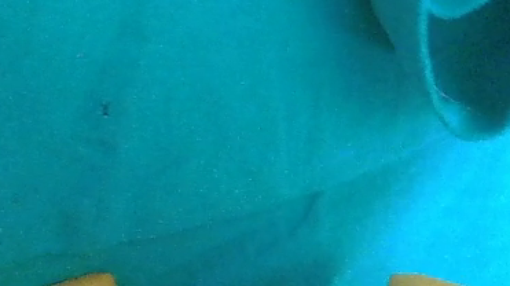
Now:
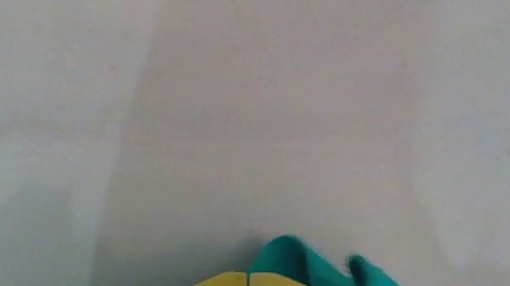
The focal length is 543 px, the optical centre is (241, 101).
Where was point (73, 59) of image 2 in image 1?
out of view
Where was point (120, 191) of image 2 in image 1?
out of view
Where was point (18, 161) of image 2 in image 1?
out of view
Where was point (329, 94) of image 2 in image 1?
out of view
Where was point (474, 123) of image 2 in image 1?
out of view
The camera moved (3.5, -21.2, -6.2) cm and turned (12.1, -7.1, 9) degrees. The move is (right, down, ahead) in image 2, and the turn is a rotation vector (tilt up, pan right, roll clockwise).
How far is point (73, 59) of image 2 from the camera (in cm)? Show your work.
In image 1: out of view, so can't triangulate
Estimated depth ≈ 20.0 cm
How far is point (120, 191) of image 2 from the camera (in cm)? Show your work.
In image 1: out of view, so can't triangulate
Estimated depth ≈ 19.7 cm
